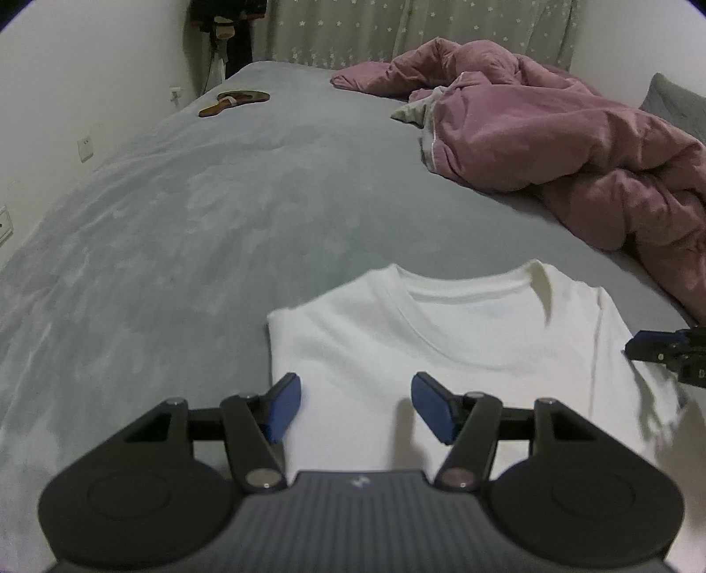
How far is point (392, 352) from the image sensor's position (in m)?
0.19

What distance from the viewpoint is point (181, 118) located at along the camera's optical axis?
1.576 ft

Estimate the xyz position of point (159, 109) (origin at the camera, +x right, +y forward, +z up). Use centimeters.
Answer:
(-111.9, 133.6, 108.1)

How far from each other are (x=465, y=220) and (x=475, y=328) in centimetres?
16.4

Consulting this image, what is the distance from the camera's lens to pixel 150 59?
3.507 ft

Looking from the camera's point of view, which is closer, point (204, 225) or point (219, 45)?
point (204, 225)

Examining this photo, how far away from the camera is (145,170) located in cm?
30.7

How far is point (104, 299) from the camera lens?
0.591 ft

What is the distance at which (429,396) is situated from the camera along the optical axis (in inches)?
4.70

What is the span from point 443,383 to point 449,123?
0.42 meters

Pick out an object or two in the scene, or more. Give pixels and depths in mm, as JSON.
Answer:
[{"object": "white T-shirt", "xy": [446, 348], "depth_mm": 199}, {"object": "crumpled pink duvet", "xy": [565, 146], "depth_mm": 320}, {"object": "grey bed", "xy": [199, 229], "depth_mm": 250}]

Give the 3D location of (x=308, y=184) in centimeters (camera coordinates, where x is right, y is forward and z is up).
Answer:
(-5.7, 33.6, 12.9)

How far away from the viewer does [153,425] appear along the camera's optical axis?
7.1cm

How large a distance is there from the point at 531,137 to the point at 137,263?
44.5cm

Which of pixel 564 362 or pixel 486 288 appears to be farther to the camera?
pixel 486 288

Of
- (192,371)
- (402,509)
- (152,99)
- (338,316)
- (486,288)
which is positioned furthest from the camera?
(152,99)

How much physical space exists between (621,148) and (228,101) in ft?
2.39

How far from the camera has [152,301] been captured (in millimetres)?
191
